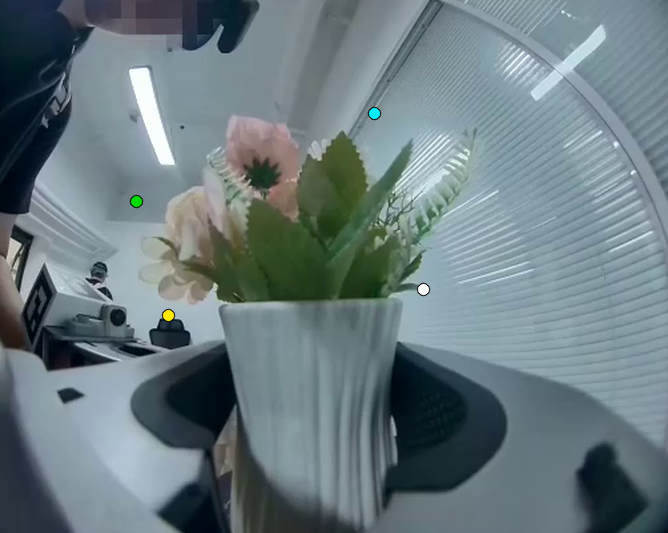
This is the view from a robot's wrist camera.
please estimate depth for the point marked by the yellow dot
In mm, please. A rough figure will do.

about 2271 millimeters

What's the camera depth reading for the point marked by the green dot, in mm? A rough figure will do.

about 2372 millimeters

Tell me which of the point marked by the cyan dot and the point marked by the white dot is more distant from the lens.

the point marked by the cyan dot

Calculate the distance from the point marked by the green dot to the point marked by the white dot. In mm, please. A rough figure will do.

about 4222 millimeters

